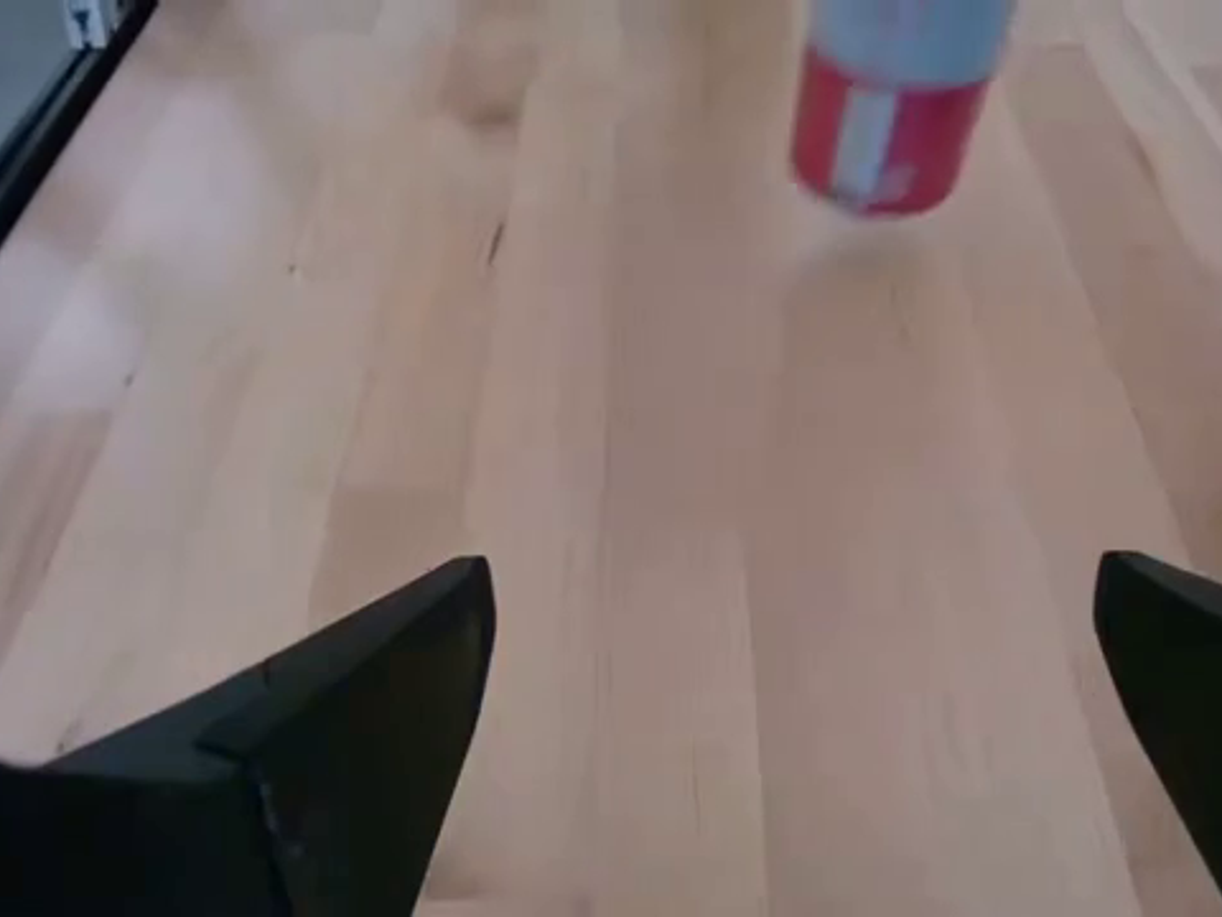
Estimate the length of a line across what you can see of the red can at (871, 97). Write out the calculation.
Actual span: about 6.1 cm
Opposite edges: (803, 87), (977, 113)
Apparent span = sqrt((977 - 803)^2 + (113 - 87)^2) = 176 px
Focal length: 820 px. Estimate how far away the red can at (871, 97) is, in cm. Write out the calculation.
Depth = focal length * actual span / apparent span = 820 * 6.1 / 176 = 28.4 cm
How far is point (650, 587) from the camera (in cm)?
25.5
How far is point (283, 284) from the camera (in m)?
0.34
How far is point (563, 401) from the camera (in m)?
0.30
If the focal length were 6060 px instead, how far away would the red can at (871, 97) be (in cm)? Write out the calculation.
Depth = focal length * actual span / apparent span = 6060 * 6.1 / 176 = 210.0 cm
